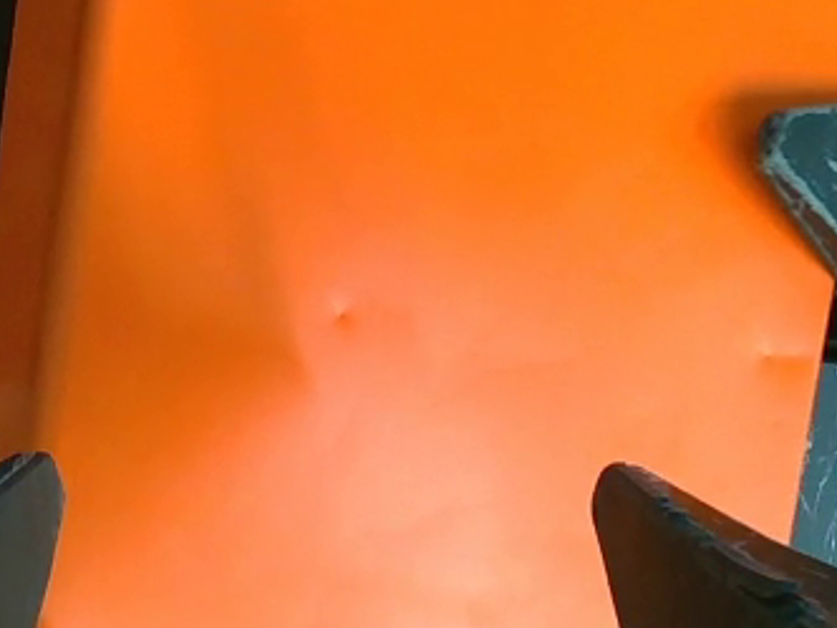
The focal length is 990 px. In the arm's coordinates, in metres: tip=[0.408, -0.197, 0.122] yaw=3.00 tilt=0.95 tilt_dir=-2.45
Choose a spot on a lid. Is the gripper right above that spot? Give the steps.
Lid: at (412, 225)
Spot straight below the gripper: (183, 431)
Error right in the picture ≈ 0.045 m
Error up in the picture ≈ 0.036 m
Picture right, in the arm's axes = (cos(yaw), sin(yaw)) = (cos(3.00), sin(3.00)) = (-0.990, 0.141)
Picture up, in the arm's axes = (-sin(yaw), cos(yaw)) = (-0.141, -0.990)
Move = error right × picture right + error up × picture up = 0.045 × (-0.990, 0.141) + 0.036 × (-0.141, -0.990) = (-0.050, -0.029) m
New position = tip + move = (0.408, -0.197) + (-0.050, -0.029) = (0.358, -0.226) m
Distance to move = √((-0.050)² + (-0.029)²) = 0.058 m
Lined up (within 0.02 m)? 0.058 ≥ 0.02, so no
